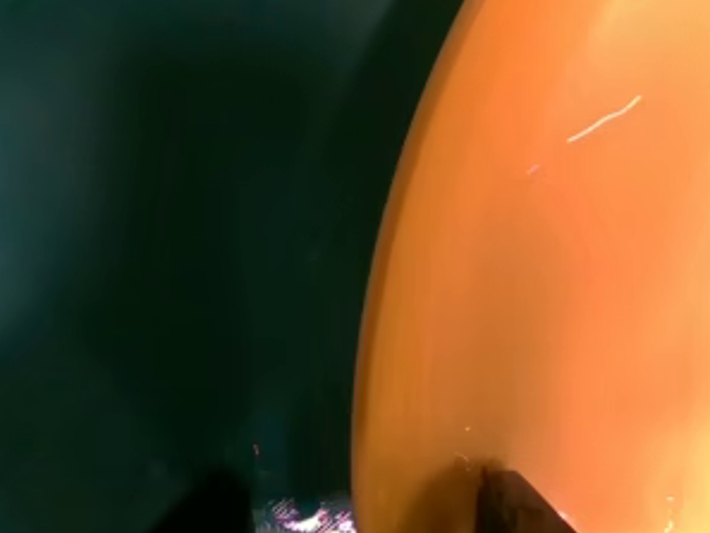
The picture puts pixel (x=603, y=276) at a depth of 8.9 cm.
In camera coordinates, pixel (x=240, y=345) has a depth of 9.4 cm.
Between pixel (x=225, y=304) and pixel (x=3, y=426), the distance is 3.1 cm.
